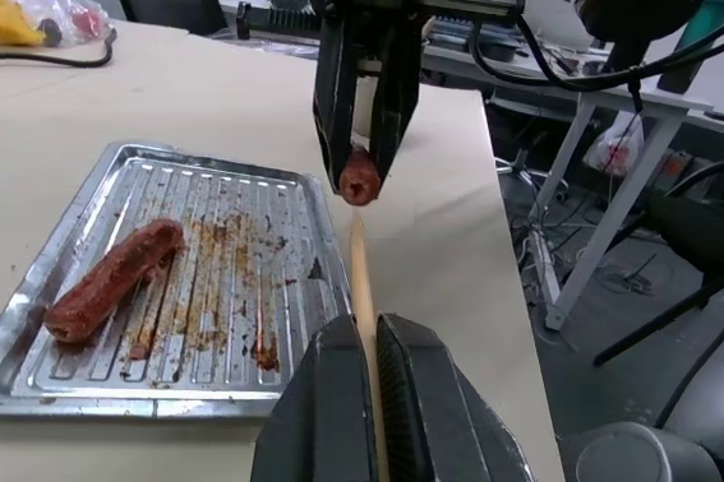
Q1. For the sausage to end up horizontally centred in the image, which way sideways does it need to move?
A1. right

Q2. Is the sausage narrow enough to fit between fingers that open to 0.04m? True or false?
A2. True

